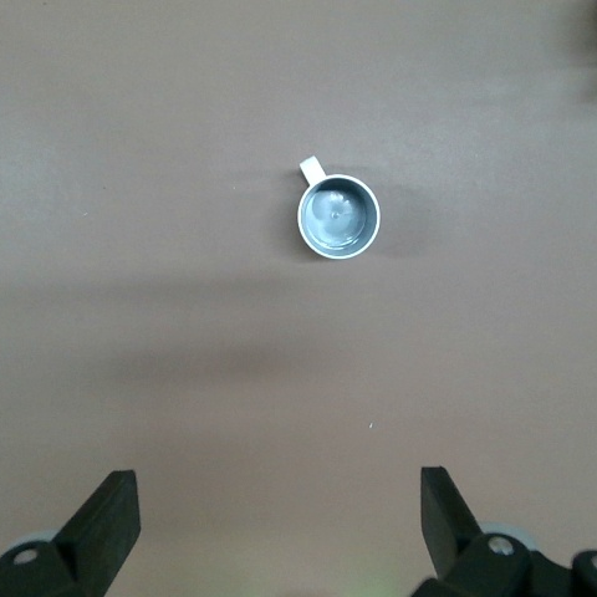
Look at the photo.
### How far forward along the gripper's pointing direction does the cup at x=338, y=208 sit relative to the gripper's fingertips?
408 mm from the fingertips.

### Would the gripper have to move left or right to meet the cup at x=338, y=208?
Right!

